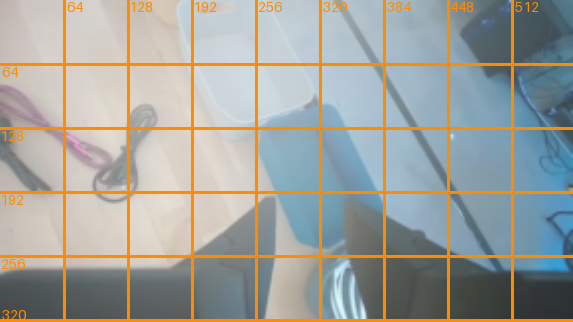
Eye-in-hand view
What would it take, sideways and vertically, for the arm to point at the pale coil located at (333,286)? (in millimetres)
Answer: Adjust 46 mm right and 200 mm down.
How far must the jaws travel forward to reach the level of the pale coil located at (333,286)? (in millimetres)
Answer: Something like 167 mm.
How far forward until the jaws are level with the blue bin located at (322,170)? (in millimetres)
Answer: About 340 mm.
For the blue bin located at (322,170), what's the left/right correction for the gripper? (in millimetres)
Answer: It comes to 50 mm right.
